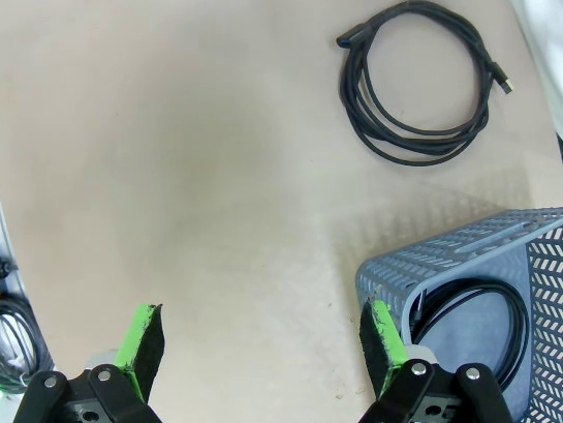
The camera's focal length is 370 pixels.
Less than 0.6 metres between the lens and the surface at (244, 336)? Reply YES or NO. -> YES
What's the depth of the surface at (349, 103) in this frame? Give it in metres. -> around 0.315 metres
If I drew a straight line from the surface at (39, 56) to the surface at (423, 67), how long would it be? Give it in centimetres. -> around 37.5 centimetres
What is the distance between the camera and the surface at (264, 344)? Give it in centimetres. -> around 32.4 centimetres
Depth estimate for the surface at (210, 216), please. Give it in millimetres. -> around 314 millimetres
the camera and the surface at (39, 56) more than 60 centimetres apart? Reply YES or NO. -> NO
